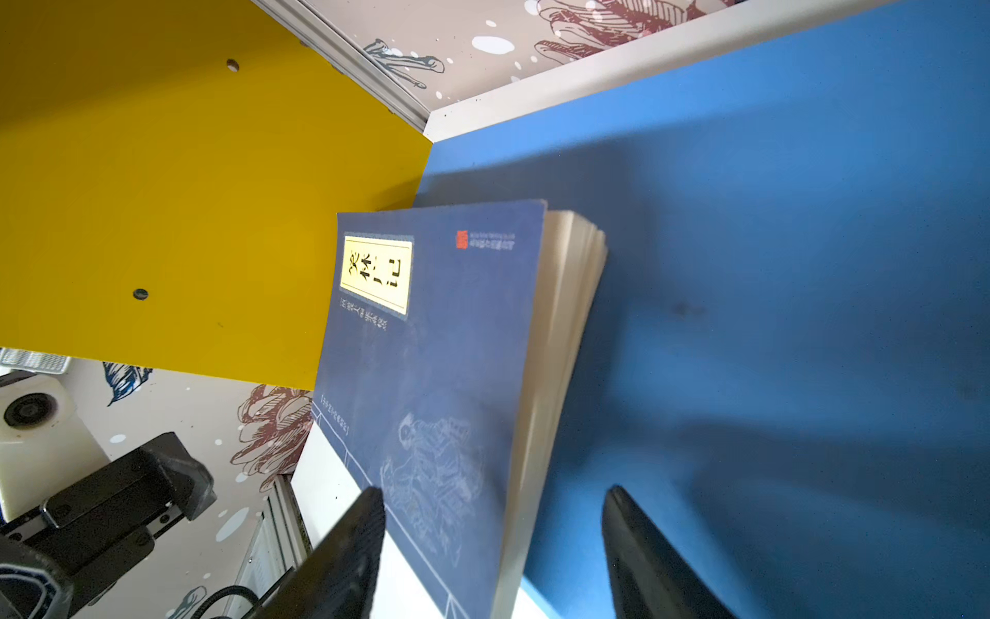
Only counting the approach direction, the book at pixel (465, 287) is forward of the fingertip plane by 2.1 in.
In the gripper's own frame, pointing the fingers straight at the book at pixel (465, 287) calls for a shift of 0.3 in to the left and 1.4 in up.
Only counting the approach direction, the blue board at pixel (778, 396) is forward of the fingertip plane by 0.4 in.
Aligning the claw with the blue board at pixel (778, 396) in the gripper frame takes 3.0 in to the right and 1.0 in up.
